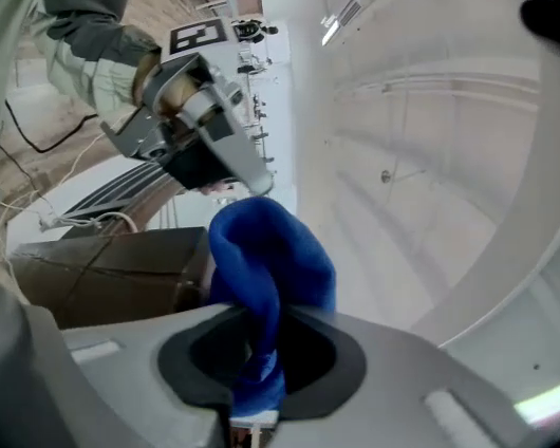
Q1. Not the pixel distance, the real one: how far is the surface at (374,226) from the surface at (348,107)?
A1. Approximately 3378 mm

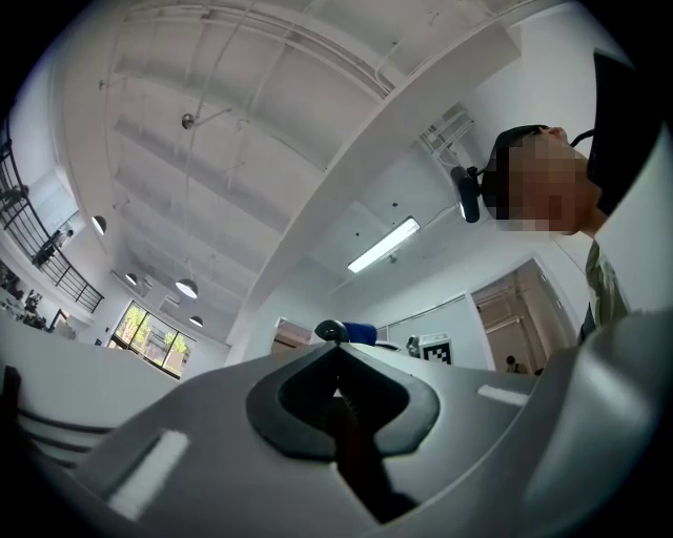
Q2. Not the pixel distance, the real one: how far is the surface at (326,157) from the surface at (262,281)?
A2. Approximately 1874 mm

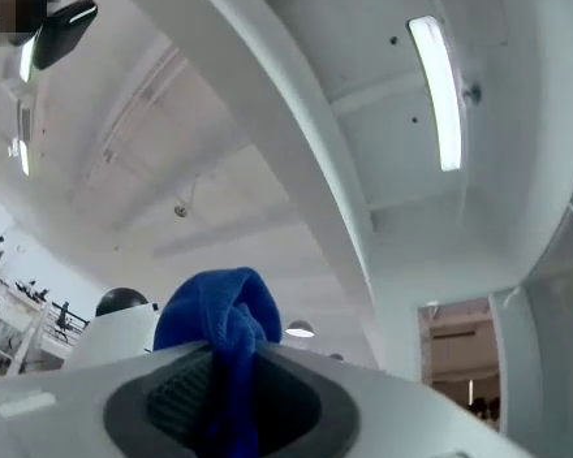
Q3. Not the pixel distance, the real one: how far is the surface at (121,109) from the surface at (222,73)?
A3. Approximately 2644 mm

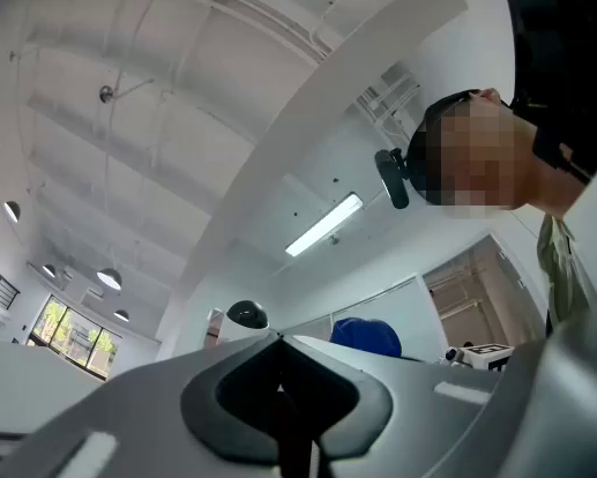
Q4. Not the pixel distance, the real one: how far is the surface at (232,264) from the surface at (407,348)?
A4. Approximately 3126 mm

